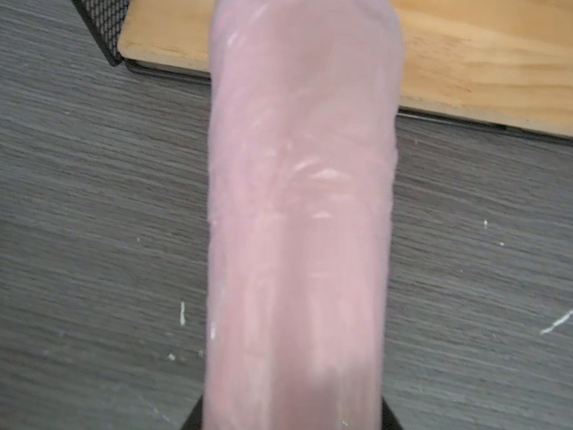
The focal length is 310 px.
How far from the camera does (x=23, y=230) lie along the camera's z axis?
0.468 ft

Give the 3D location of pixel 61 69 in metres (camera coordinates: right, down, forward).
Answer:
(-0.121, -0.073, 0.165)

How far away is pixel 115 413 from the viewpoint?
0.420 ft

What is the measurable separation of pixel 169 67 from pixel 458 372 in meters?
0.205

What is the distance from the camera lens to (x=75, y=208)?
0.147 metres

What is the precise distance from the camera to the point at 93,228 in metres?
0.146

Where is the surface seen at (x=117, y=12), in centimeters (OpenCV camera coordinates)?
(-8.6, -9.6, 15.6)

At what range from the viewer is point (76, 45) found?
0.555ft

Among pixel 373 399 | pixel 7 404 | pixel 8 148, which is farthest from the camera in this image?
pixel 8 148

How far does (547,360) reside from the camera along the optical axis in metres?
0.146

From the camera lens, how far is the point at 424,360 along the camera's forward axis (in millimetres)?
142

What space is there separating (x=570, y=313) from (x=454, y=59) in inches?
5.32

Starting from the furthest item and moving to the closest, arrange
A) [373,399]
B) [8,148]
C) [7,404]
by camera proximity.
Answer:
1. [8,148]
2. [7,404]
3. [373,399]

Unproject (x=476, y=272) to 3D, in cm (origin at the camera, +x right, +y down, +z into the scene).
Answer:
(9.5, 2.7, 15.5)

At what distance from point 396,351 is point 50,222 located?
0.172m

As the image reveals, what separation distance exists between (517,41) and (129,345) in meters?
0.249

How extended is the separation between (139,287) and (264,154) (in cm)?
10.5

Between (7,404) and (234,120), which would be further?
(7,404)

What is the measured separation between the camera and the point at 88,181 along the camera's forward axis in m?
0.151

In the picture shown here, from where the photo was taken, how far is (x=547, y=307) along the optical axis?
153 mm

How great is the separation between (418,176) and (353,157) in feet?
0.367

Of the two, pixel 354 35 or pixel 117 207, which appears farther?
pixel 117 207
